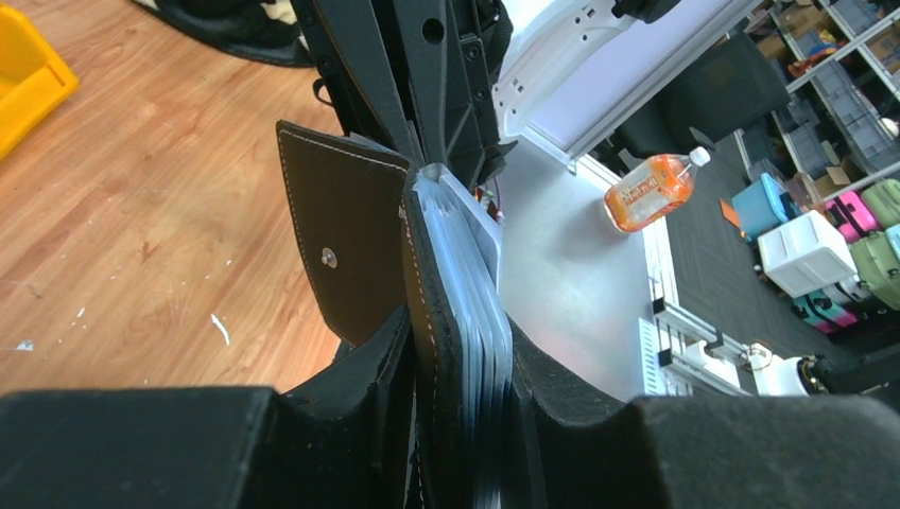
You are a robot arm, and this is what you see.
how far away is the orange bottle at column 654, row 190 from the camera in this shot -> About 837 millimeters.
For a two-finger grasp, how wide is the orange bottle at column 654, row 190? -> About 104 millimeters.
